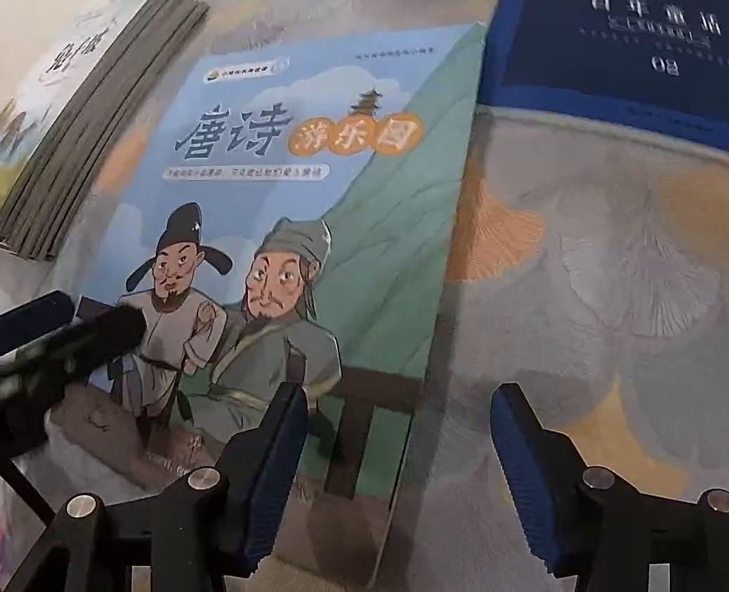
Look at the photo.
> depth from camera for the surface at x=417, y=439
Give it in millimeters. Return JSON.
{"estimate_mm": 123}
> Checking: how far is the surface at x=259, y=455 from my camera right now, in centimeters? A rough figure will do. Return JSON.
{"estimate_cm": 9}
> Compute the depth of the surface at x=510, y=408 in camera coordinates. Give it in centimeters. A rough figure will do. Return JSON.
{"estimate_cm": 10}
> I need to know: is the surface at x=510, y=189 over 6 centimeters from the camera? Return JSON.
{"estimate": true}
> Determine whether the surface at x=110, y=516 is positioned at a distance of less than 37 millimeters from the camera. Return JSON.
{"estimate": false}
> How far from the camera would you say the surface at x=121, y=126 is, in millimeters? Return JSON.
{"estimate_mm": 235}
